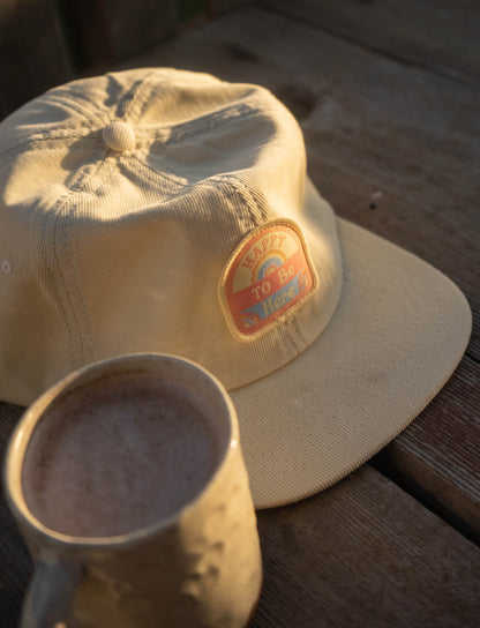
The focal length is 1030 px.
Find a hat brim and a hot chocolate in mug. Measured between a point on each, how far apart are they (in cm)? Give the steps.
Hat brim: at (354, 372), depth ≈ 50.0 cm
Hot chocolate in mug: at (134, 500), depth ≈ 39.1 cm
Difference in the image plane ≈ 10.5 cm
Depth difference = 50.0 - 39.1 = 10.9 cm
Distance = √(difference in the image plane² + depth difference²) = √(10.5² + 10.9²) = 15.1 cm
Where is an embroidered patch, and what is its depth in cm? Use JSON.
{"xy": [265, 277], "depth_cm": 49.0}
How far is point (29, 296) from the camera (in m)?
0.49
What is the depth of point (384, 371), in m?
0.50
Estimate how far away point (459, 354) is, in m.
0.50
